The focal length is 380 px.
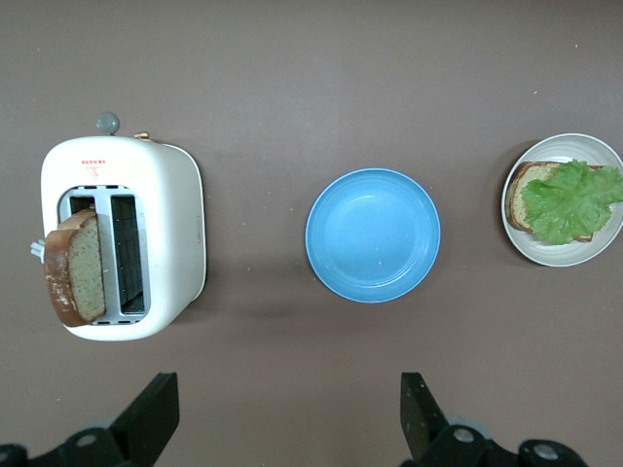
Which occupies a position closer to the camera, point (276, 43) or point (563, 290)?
point (276, 43)

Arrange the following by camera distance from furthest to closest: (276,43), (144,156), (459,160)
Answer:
(459,160) > (276,43) > (144,156)

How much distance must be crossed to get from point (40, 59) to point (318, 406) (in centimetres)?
65.2

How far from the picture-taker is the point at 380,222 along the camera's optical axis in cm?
56.4

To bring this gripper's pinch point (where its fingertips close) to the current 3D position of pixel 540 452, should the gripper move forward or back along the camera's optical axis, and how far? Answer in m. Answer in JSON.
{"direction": "back", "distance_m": 0.070}

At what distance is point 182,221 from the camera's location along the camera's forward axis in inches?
17.48

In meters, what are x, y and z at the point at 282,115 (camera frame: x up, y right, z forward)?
(0.176, -0.046, 0.541)

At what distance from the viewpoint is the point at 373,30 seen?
0.53 meters

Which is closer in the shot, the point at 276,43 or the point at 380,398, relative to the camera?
the point at 276,43

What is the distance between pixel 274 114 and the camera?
0.54m

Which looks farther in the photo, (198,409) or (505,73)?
(198,409)

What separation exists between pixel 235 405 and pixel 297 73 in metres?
0.52

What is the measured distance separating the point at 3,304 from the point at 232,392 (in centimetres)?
36.7

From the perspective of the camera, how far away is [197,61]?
525 mm

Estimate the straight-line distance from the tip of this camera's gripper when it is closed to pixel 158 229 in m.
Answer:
0.29

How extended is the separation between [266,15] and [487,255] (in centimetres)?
48.2

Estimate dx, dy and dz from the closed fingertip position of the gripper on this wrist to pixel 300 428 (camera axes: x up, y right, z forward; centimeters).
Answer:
(-25.1, -1.3, 45.0)

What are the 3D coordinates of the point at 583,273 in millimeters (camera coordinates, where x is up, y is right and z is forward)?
(-59, 432, 601)

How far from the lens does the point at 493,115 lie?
21.95 inches

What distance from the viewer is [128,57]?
1.705 feet

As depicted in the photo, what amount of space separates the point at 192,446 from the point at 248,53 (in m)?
0.61

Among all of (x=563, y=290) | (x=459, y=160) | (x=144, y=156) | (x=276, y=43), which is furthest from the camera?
(x=563, y=290)

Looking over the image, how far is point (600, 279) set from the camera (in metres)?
0.60

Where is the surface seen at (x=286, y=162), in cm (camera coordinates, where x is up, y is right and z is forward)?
(10.9, -4.1, 55.2)

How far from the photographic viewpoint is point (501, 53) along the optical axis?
0.55 metres

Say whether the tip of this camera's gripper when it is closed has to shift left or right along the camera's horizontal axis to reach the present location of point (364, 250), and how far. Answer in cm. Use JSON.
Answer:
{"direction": "right", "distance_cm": 8.5}

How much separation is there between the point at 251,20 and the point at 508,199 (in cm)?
45.1
